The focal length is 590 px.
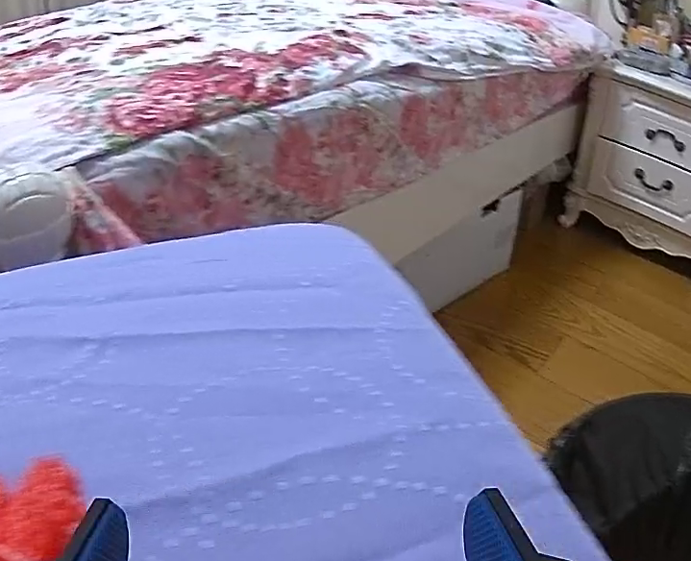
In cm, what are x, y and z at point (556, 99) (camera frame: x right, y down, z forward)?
(55.0, -47.9, 141.9)

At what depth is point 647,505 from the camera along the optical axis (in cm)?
33.9

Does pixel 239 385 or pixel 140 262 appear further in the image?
pixel 140 262

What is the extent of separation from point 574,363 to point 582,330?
0.139 m

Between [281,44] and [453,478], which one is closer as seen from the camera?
[453,478]

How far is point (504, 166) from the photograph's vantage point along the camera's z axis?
1.326 meters

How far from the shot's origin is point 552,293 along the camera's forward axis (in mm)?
1481

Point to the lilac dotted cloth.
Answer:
(190,405)

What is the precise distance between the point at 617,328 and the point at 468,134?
647mm

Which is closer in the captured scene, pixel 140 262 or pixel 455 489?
pixel 455 489

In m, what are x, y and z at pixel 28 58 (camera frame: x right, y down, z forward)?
(-0.569, -0.432, 0.925)

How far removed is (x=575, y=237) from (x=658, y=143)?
0.413 m

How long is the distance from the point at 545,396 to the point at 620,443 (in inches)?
33.12

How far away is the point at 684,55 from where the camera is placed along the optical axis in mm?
1560

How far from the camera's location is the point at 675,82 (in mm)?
1472

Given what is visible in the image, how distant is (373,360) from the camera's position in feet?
0.887

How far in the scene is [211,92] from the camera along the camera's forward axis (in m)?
0.670

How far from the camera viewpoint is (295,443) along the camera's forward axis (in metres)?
0.226
